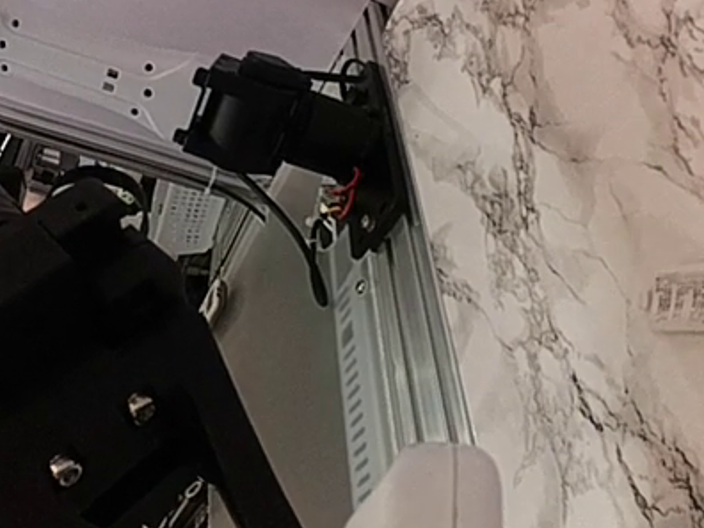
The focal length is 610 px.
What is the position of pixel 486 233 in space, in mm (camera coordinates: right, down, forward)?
(72, -16, 325)

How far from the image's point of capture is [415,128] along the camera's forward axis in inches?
17.35

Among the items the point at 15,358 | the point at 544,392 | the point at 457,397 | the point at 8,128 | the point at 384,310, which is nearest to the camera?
the point at 15,358

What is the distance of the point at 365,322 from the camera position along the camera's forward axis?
428mm

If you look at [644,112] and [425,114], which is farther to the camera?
[425,114]

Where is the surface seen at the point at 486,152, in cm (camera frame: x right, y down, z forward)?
(7.8, -6.5, 34.6)

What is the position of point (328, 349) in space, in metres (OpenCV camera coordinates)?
(-0.019, 0.067, 0.476)

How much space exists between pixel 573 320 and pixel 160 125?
31.3cm

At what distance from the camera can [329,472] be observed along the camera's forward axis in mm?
420

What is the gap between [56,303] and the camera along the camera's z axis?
112 mm

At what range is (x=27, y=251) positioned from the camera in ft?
0.363

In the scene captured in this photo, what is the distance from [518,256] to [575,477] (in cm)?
11.4

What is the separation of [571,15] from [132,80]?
0.961 ft

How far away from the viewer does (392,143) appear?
0.459 m

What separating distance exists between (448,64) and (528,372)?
24.3cm

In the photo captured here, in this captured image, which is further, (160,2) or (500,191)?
(160,2)

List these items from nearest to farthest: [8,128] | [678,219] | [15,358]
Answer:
[15,358]
[678,219]
[8,128]

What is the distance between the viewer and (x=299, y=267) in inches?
23.19

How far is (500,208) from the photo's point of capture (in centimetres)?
31.8

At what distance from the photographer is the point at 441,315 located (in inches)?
13.56

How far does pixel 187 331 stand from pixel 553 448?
174 millimetres

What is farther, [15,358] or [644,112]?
[644,112]
